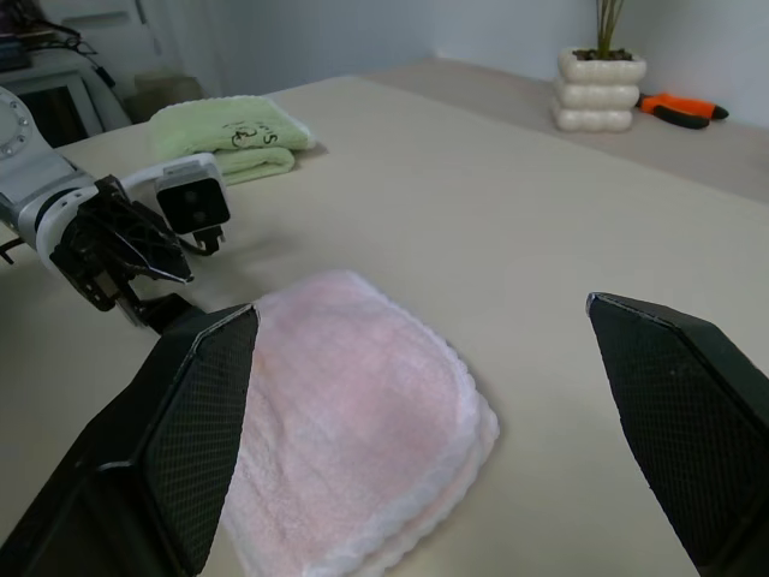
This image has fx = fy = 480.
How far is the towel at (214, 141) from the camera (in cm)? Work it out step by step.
True size ≈ 15.8 cm
Endpoints: (154, 147), (310, 133)
Size in the image = √((310 − 154)² + (147 − 133)²) = 157 px
Distance = focal length × true size ÷ size in the image = 480 × 15.8 ÷ 157 = 48.3 cm
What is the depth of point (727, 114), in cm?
56.7
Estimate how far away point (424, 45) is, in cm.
88.3
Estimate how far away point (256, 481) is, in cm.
21.4
